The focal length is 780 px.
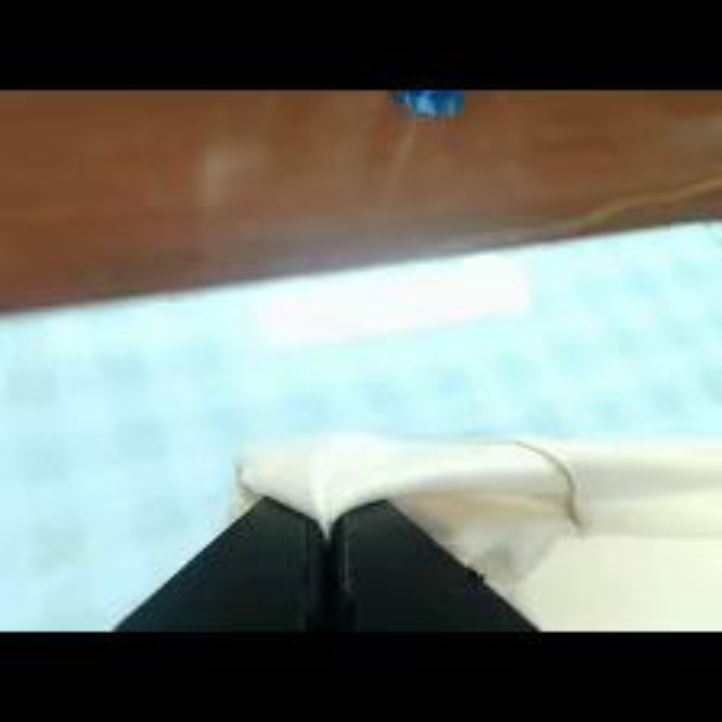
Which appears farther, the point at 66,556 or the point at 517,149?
the point at 517,149

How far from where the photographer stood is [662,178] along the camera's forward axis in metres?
1.050

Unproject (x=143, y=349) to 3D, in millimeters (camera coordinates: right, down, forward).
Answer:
(-178, -22, 713)

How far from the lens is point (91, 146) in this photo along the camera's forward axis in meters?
0.856

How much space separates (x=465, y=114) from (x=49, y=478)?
730mm

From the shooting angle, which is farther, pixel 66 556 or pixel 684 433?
pixel 684 433

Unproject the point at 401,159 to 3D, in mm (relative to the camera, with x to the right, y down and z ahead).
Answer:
(80, -266, 960)

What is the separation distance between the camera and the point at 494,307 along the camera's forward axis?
84.1 cm

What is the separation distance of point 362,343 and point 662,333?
0.355 meters

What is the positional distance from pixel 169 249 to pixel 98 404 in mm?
200

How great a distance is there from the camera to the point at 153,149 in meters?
0.875

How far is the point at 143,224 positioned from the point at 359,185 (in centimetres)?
26.1

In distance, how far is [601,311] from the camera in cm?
87.2

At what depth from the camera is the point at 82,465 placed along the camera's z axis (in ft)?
2.083

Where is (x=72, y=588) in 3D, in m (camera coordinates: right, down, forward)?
(-0.198, 0.161, 0.580)

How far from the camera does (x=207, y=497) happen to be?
647mm

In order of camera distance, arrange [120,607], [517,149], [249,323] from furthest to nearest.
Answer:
[517,149] > [249,323] > [120,607]

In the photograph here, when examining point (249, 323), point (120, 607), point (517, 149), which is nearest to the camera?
point (120, 607)

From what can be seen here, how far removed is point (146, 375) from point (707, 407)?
582 millimetres

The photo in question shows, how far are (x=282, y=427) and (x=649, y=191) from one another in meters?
0.637

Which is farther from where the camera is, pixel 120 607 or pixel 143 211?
pixel 143 211

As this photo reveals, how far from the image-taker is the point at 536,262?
0.897 m

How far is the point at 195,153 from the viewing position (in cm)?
88.7
